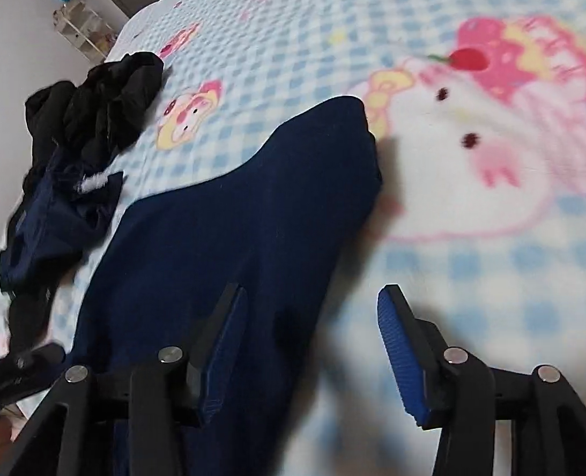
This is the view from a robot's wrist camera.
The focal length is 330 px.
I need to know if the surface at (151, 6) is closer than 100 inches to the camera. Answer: Yes.
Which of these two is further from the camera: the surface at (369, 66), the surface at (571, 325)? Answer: The surface at (369, 66).
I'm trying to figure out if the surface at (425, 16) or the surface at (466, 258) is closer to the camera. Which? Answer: The surface at (466, 258).
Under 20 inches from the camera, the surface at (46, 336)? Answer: Yes.
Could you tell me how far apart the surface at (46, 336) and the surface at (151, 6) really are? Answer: 57.3 inches.
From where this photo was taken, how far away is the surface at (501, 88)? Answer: 6.3 inches.
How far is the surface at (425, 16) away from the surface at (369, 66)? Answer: 3.3 inches.
